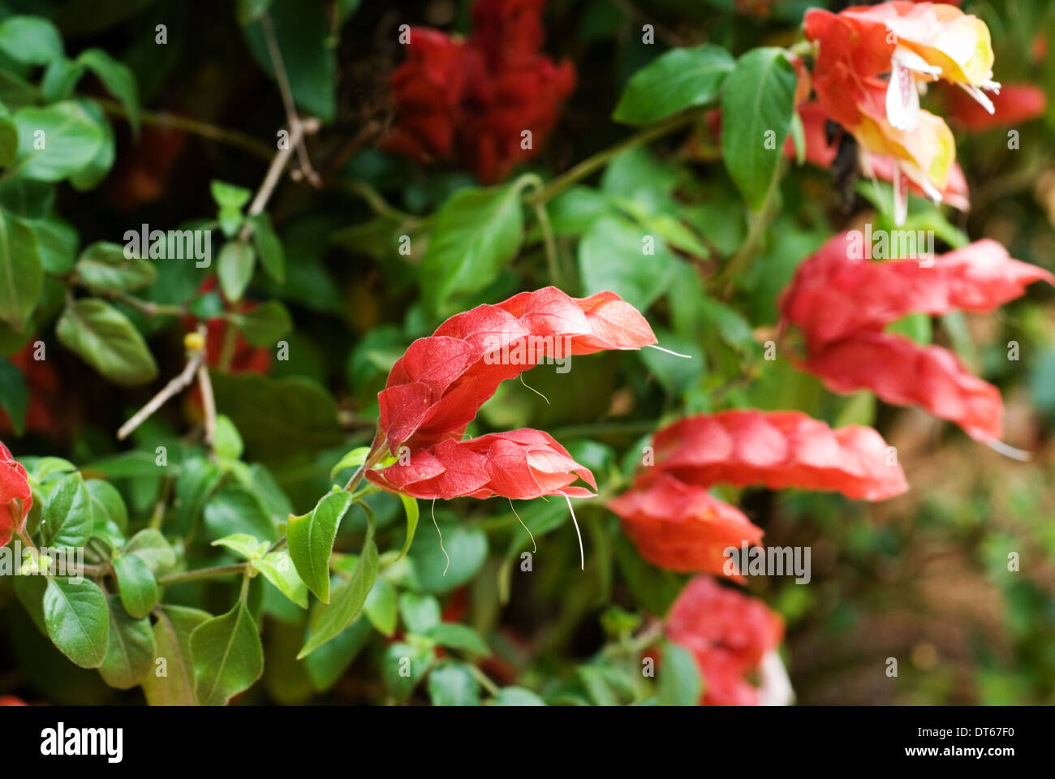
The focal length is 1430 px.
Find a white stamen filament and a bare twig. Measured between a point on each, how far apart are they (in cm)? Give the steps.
White stamen filament: pixel (441, 540), depth ≈ 33.0 cm
Bare twig: pixel (288, 102), depth ≈ 37.7 cm
Difference in the image plane ≈ 11.9 cm
Depth difference = 37.7 - 33.0 = 4.7 cm
Straight-line distance = √(difference in the image plane² + depth difference²) = √(11.9² + 4.7²) = 12.8 cm
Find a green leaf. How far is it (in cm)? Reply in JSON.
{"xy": [758, 119], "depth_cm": 32.4}
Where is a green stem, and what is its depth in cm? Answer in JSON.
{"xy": [193, 126], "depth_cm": 39.4}
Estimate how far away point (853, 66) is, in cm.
31.3
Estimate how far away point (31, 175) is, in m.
0.331
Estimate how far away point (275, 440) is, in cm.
37.9
